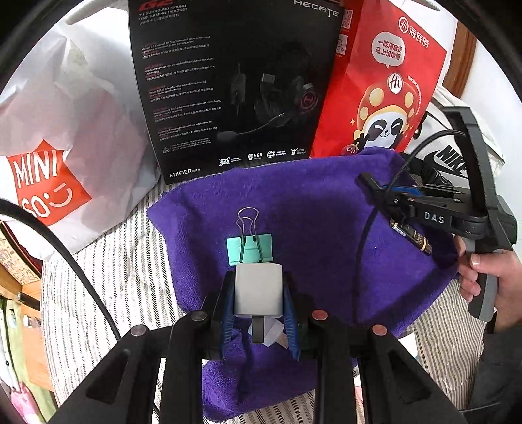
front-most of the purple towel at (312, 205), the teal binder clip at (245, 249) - The teal binder clip.
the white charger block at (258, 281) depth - 0.103 metres.
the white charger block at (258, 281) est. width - 0.025 metres.
